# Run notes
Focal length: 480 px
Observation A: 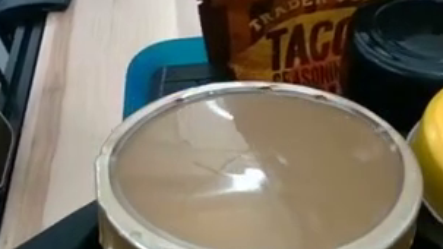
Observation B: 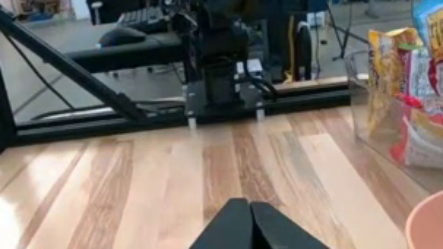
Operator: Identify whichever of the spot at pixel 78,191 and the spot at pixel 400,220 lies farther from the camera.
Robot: spot at pixel 78,191
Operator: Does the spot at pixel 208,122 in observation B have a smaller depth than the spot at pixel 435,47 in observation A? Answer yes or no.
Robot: No.
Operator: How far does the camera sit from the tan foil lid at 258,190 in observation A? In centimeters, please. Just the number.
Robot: 8.3
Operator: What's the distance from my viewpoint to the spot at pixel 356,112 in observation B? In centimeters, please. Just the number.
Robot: 66.3
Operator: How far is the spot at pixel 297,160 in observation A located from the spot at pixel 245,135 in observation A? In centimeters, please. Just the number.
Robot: 1.2
